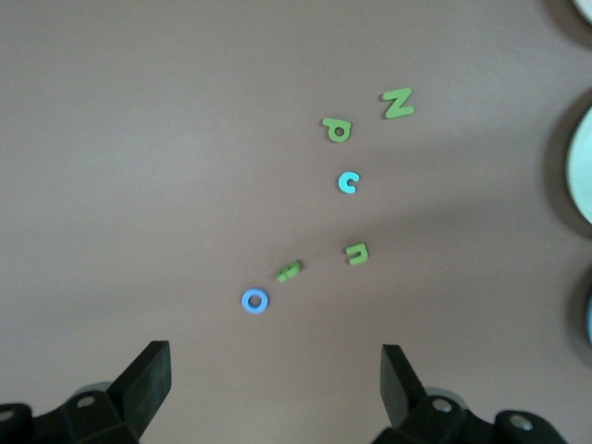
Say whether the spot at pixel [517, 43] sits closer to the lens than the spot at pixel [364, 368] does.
yes
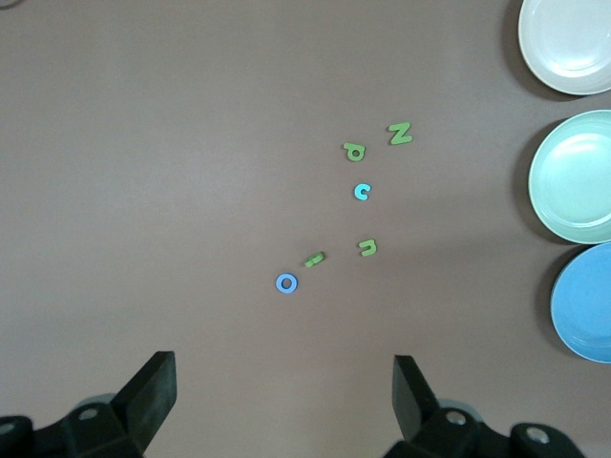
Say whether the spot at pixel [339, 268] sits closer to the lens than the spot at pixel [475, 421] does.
no
